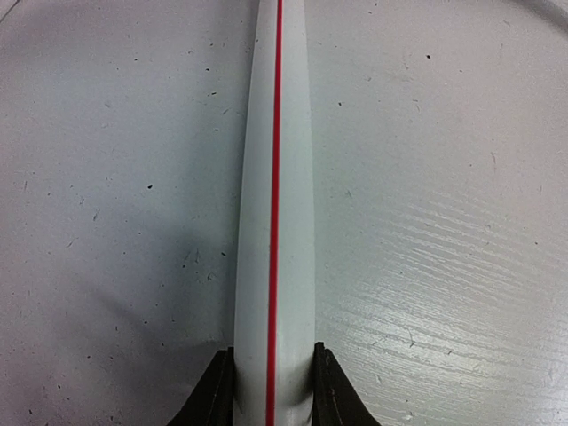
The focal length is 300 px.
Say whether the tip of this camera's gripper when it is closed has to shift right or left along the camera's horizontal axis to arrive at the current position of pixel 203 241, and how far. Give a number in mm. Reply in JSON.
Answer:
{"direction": "left", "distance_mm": 28}

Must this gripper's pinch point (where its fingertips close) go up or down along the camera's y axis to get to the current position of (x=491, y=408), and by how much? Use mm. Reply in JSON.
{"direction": "down", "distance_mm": 29}

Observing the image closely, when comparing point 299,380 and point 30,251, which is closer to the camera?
point 299,380

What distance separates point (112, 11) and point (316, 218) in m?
0.229

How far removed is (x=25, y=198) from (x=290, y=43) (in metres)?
0.165

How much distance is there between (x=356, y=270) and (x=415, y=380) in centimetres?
4.8

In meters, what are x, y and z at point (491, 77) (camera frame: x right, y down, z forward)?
(0.126, -0.076, 0.135)

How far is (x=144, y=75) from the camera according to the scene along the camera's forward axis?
0.148 metres

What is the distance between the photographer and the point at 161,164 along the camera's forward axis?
0.415 feet

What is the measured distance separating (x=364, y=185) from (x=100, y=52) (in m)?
0.188

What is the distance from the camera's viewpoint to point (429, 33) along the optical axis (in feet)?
0.487

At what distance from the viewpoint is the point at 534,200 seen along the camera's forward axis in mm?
109

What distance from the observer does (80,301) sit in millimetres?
107

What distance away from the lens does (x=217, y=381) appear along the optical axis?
0.244 ft

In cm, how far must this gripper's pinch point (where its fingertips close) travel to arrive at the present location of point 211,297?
3.3

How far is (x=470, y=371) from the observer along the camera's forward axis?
88mm

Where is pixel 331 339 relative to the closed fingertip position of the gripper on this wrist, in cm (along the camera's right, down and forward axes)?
(1.9, -0.6, 0.4)

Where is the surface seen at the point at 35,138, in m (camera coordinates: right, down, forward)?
(-0.148, -0.042, 0.142)

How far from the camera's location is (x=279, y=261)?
94mm

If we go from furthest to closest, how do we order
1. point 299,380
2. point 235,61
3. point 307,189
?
1. point 235,61
2. point 307,189
3. point 299,380

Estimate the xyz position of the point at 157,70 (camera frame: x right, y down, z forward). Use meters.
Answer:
(-0.067, -0.077, 0.149)

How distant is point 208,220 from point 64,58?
7.21 inches

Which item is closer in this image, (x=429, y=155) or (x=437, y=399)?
(x=437, y=399)

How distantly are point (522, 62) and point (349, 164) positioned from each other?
0.160 metres

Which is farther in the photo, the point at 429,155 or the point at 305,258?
the point at 429,155

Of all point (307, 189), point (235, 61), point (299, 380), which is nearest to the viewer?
point (299, 380)

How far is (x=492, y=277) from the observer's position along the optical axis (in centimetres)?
9.9
